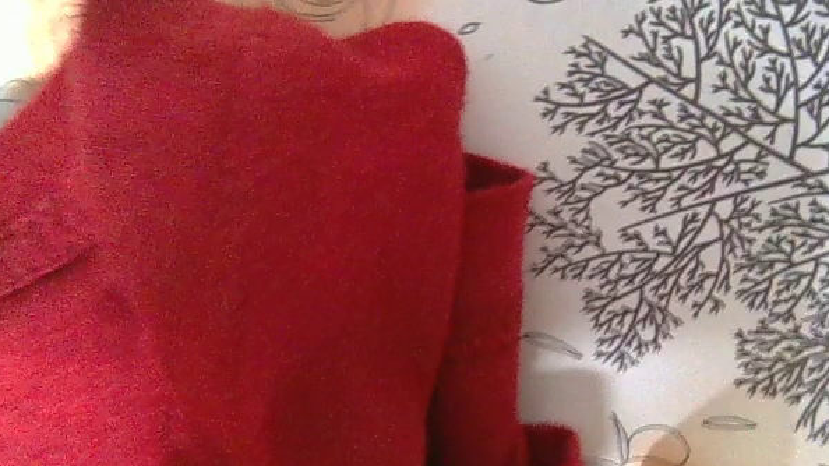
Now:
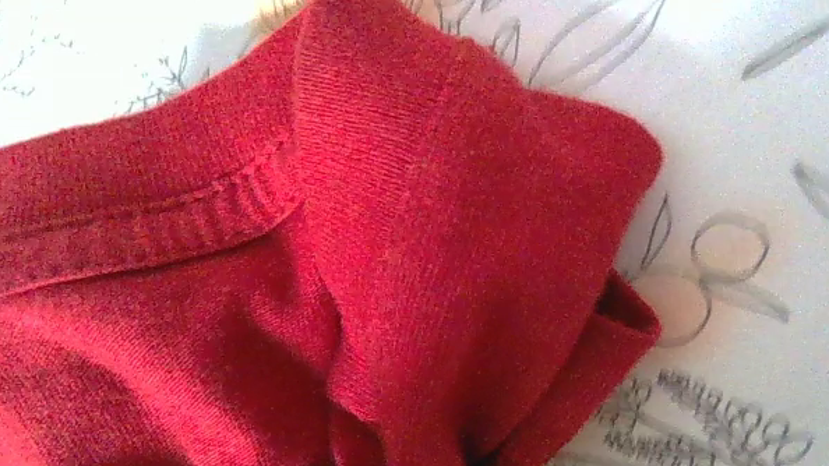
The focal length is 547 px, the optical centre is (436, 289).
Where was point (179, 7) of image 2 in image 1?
out of view
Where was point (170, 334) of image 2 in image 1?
out of view
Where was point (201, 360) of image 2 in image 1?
out of view
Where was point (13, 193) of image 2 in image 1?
out of view
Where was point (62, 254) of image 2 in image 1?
out of view
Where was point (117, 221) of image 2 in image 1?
out of view
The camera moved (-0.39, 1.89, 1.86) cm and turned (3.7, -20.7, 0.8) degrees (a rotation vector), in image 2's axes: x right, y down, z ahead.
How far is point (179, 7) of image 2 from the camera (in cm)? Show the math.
Same point in image 1: out of view, so can't triangulate
Depth by eye ≈ 11.4 cm
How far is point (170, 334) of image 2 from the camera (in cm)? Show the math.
Same point in image 1: out of view, so can't triangulate
Depth by eye ≈ 8.6 cm
